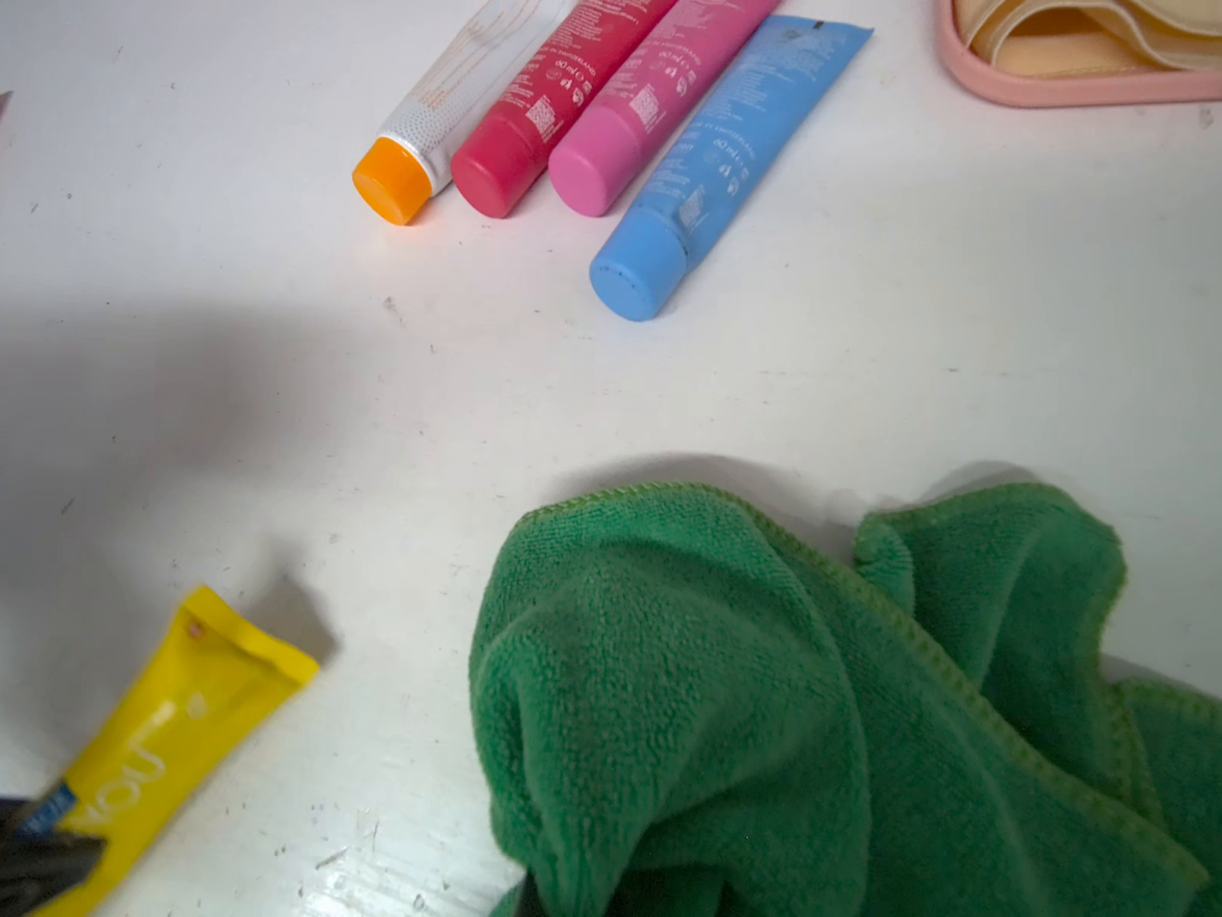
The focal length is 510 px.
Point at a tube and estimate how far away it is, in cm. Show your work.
Position in the image: (796, 55)
Edge pixels: (686, 129), (757, 182)
Apparent size = √((757 - 686)² + (182 - 129)²) = 89 px
Real size ≈ 3.1 cm
Distance = focal length · real size / apparent size = 510 · 3.1 / 89 = 17.8 cm
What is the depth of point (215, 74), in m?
0.286
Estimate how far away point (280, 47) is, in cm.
28.0
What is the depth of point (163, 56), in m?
0.302
